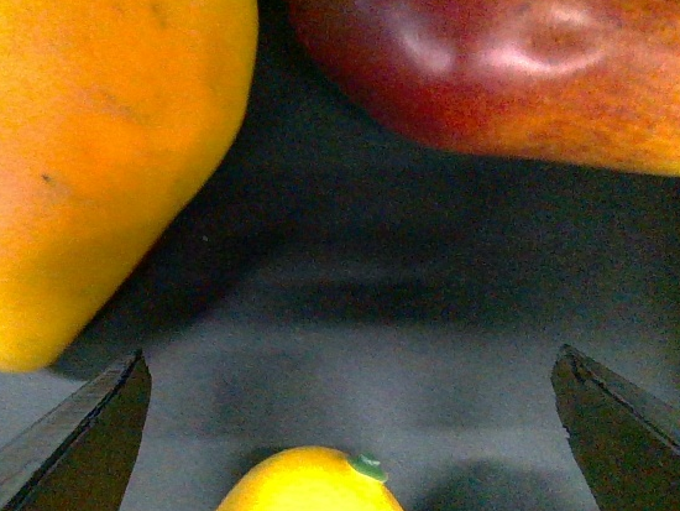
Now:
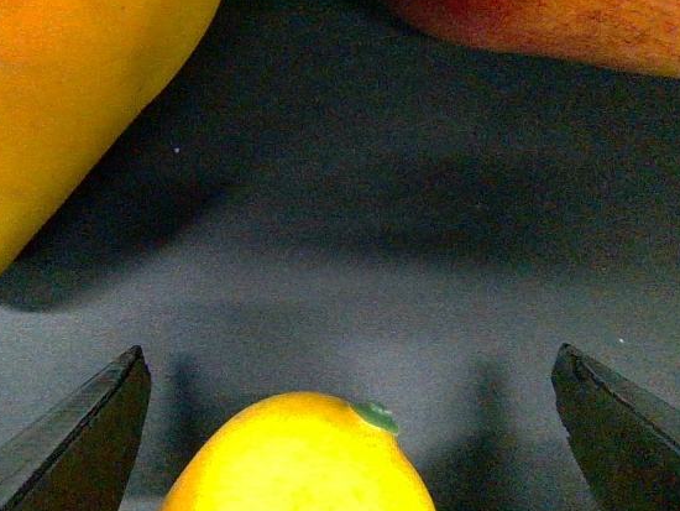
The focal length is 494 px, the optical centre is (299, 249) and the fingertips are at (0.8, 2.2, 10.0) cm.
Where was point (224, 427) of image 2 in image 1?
[244, 479]
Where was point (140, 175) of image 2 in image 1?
[173, 268]
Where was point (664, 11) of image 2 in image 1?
[598, 131]
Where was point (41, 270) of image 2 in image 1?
[93, 348]
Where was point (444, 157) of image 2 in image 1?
[434, 236]
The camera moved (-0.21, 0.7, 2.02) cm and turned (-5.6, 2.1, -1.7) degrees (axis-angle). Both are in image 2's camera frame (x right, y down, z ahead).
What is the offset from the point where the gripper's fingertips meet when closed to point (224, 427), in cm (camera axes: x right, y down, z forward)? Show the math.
Match in image 1: (244, 479)
Lens distortion: small
With the camera's turn undone = (244, 479) rotated by (5.6, -2.1, 1.7) degrees = (222, 422)
Shift in y = 422 - 427 = -5 px, too small to triangulate
Depth ≈ 9.2 cm
Right of the camera = (x - centre x) · depth / focal length = (224 - 299) · 9.2 / 494 = -1.4 cm
Down from the camera = (y - centre y) · depth / focal length = (427 - 249) · 9.2 / 494 = 3.3 cm
Offset = (right, down, depth) - fingertips = (-1.4, 3.3, 9.2) - (0.8, 2.2, 10.0) = (-2.2, 1.1, -0.8) cm
Between the fingers? maybe
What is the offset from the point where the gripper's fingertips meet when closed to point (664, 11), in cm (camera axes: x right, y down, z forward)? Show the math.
Match in image 1: (598, 131)
Lens distortion: small
With the camera's turn undone = (598, 131) rotated by (5.6, -2.1, 1.7) degrees = (586, 91)
Shift in y = 91 - 11 = 80 px
Pixels from centre = 91 - 249 = -158 px
Depth = (focal length · move down - pixels from centre · move ahead) / shift = (494 · 0.7 - (-158) · 2.02) / 80 = (345.8 - (-319.16)) / 80 = 664.96 / 80 = 8.3 cm
Right of the camera = (x - centre x) · depth / focal length = (664 - 299) · 8.3 / 494 = 6.1 cm
Down from the camera = (y - centre y) · depth / focal length = (11 - 249) · 8.3 / 494 = -4.0 cm
Offset = (right, down, depth) - fingertips = (6.1, -4.0, 8.3) - (0.8, 2.2, 10.0) = (5.3, -6.2, -1.7) cm
Between the fingers? no
